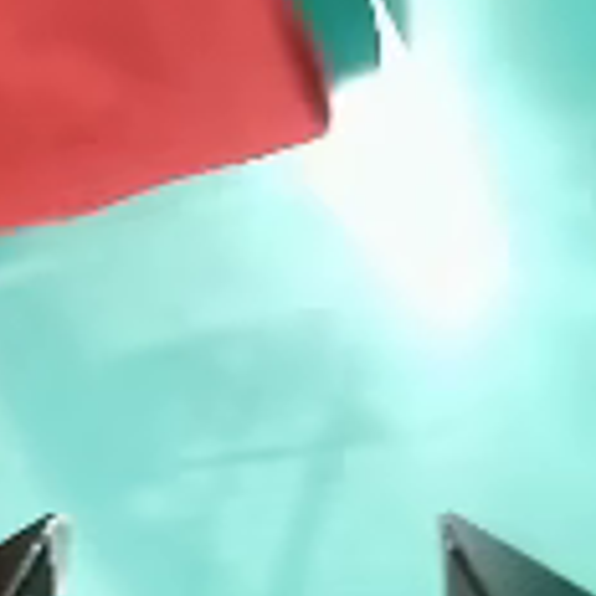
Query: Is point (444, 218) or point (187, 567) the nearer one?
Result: Point (444, 218) sits closer.
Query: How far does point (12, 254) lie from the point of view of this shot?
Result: Roughly 25.5 centimetres.
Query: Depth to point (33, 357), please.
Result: 26.8 centimetres.
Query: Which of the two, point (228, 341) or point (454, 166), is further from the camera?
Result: That would be point (228, 341).
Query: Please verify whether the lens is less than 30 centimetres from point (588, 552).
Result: yes
